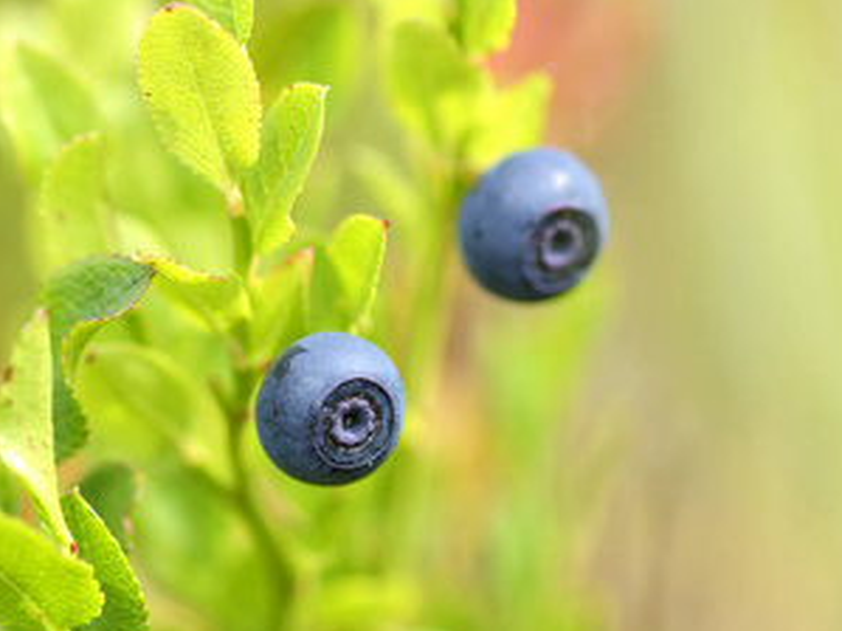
How far is it from the green leaf located at (32, 421) over to the small oval leaf located at (7, 567)? Use cm. Leave out the unit.
0.8
Camera distance of the green leaf located at (32, 421)? Use cm. Leave out the unit.
10.7
Depth reading at the small oval leaf located at (7, 567)? Use cm. Leave out the unit.
10.6
distance from camera to the blueberry located at (330, 409)? Use cm. Leave out the unit.
10.9
